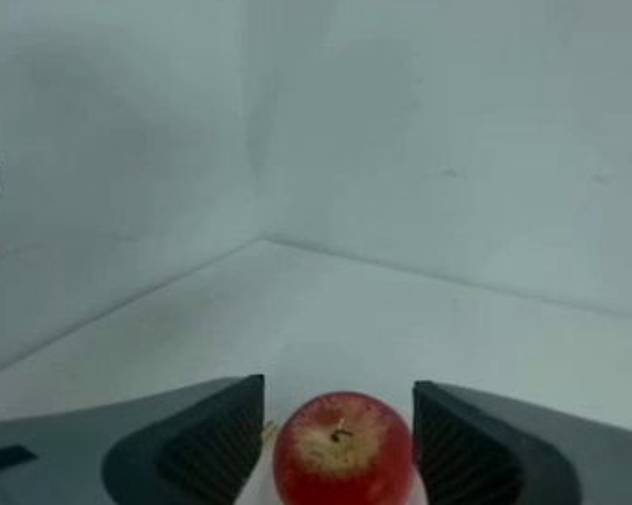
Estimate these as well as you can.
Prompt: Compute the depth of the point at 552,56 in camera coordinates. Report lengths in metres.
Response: About 0.191 metres

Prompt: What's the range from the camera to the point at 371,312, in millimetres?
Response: About 338 millimetres

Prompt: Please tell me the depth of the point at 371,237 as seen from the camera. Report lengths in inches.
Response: About 17.0 inches

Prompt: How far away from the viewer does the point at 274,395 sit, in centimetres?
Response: About 25.0 centimetres

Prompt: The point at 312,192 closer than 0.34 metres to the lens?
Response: No

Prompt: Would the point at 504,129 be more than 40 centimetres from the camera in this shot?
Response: No

